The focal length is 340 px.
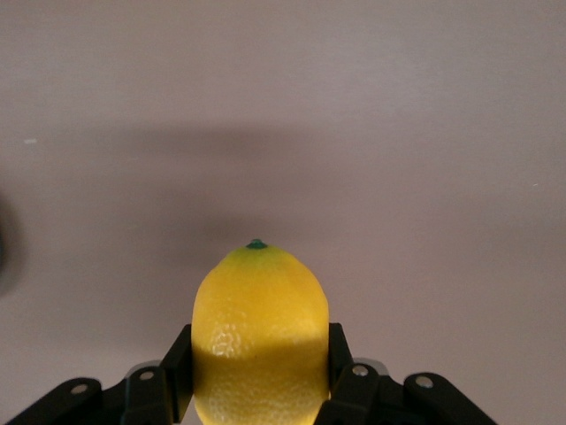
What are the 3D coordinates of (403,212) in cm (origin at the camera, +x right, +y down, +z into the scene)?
(13.3, -0.2, 38.4)

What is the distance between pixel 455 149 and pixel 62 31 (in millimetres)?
426

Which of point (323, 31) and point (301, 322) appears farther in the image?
point (323, 31)

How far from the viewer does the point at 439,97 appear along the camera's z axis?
34.5 cm

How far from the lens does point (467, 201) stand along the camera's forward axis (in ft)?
1.231

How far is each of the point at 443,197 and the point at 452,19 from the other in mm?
176

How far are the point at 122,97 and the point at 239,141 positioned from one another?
133 millimetres

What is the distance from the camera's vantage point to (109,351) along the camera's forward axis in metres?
0.470

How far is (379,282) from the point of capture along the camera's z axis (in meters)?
0.412

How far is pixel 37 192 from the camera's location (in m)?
0.405

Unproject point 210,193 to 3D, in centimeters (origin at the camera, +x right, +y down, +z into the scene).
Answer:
(-8.5, -2.3, 39.1)

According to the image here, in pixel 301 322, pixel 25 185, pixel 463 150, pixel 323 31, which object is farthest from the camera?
pixel 25 185

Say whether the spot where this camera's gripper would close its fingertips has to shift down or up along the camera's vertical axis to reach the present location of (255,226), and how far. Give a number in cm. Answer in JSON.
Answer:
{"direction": "up", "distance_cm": 4.5}

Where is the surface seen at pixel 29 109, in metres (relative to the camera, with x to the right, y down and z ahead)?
(-0.283, -0.116, 0.375)

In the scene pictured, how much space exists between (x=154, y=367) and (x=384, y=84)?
326mm

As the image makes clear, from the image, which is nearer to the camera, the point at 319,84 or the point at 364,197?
the point at 319,84

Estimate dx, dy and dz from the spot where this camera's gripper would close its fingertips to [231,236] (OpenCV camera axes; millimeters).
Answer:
(-53, -33, 242)

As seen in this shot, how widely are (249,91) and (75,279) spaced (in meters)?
0.326

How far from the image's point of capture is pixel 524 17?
0.319 metres

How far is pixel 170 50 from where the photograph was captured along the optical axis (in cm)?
34.8

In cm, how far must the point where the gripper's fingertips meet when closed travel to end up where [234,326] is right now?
3.9

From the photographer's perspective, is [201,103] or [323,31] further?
[201,103]

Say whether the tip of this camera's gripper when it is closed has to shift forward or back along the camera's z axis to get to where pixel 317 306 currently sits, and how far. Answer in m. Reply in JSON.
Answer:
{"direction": "back", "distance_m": 0.022}

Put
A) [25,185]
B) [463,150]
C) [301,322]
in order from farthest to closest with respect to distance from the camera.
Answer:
[25,185] → [463,150] → [301,322]

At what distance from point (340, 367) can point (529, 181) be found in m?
0.355

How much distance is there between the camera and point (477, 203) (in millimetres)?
375

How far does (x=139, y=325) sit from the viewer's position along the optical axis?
0.454 meters
